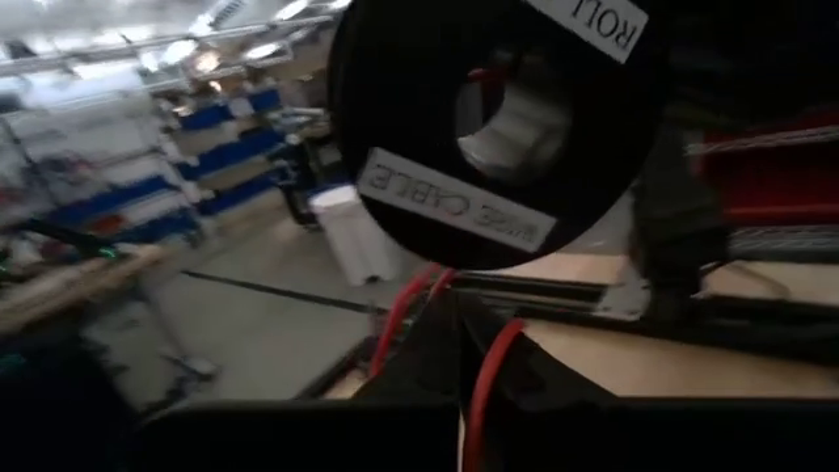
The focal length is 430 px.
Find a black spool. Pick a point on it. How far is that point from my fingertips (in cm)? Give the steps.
Where the fingertips would meet: pixel (461, 313), depth: about 11.0 cm
Black spool: pixel (412, 45), depth: about 8.1 cm
Forward = object depth - fingertip depth = 8.1 - 11.0 = -2.9 cm
Right of the fingertips: about -1.2 cm
Down from the fingertips: about -5.6 cm
Straight-line distance = sqrt(forward^2 + right^2 + down^2) = sqrt((-2.9)^2 + (-1.2)^2 + (-5.6)^2) = 6.4 cm
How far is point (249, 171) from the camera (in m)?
4.999
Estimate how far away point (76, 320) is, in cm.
201.6
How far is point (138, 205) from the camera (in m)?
4.412
